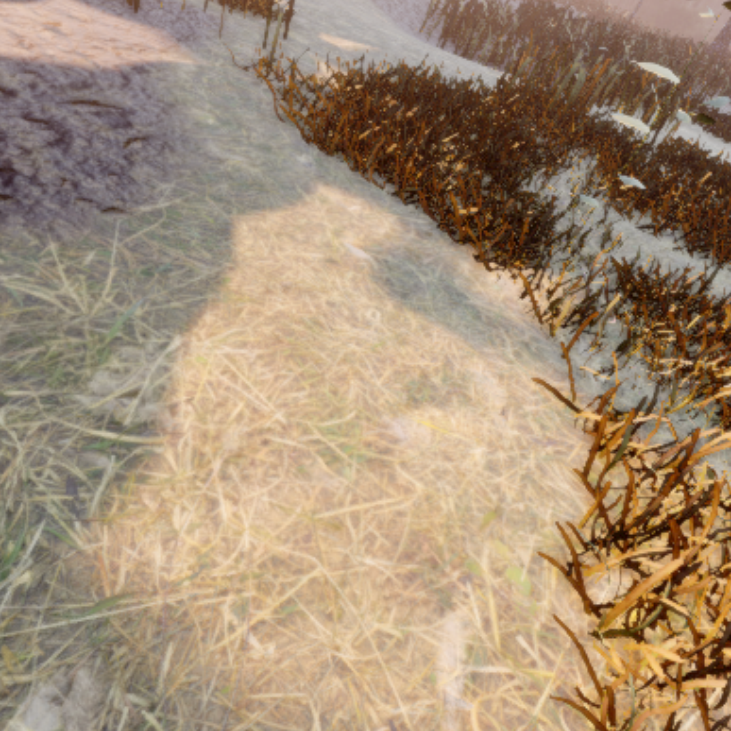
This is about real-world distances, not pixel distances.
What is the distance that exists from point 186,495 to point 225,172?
3.07 m

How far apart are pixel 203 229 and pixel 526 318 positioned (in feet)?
8.20

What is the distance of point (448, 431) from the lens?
3345 millimetres

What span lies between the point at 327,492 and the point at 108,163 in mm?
3011

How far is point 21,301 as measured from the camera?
295 centimetres

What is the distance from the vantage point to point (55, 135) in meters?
4.26

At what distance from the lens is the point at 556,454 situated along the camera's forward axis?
354 cm

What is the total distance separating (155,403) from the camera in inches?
109

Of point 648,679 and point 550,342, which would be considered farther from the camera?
point 550,342

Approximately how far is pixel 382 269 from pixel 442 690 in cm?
285

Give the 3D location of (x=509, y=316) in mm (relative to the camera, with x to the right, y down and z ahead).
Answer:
(1090, -391, 4608)

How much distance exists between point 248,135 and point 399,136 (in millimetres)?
1702

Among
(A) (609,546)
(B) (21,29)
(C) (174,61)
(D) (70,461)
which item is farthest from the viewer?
(C) (174,61)

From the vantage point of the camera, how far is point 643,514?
293cm

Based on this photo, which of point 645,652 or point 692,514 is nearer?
point 645,652

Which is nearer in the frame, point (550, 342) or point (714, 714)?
point (714, 714)

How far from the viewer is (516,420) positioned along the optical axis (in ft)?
12.0

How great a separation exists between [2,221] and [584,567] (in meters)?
3.57

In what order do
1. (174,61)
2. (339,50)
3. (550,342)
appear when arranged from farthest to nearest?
(339,50) > (174,61) > (550,342)

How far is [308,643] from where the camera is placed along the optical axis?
88.0 inches

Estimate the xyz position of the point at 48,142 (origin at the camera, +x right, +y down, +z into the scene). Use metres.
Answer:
(-2.28, -1.61, 4.15)

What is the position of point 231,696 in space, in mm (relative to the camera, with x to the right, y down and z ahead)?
(-429, 1040, 2026)

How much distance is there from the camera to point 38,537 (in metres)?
2.16
